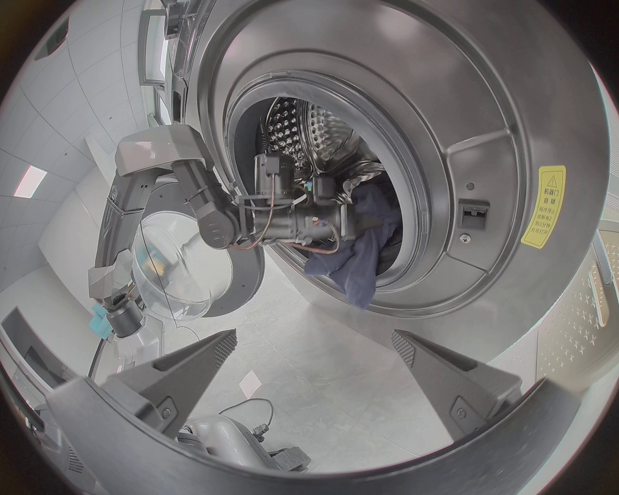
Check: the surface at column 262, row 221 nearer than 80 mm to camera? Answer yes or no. no
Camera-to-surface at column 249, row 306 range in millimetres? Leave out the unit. 891
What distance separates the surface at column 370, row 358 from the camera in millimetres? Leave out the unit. 433
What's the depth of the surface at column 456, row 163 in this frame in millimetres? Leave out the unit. 75
